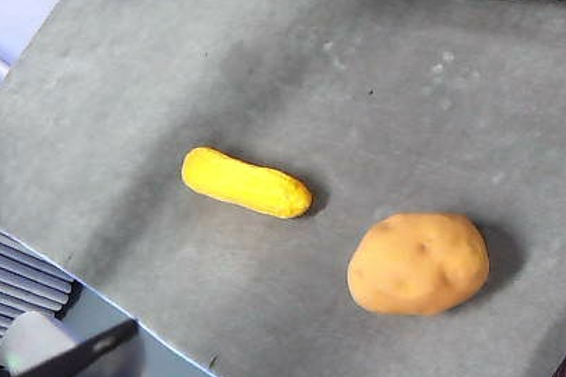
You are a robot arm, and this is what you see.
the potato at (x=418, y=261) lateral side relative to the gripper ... right
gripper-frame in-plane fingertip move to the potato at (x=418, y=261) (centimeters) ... right: 3.1, down: 8.6
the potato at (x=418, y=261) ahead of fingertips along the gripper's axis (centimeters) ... 21.6
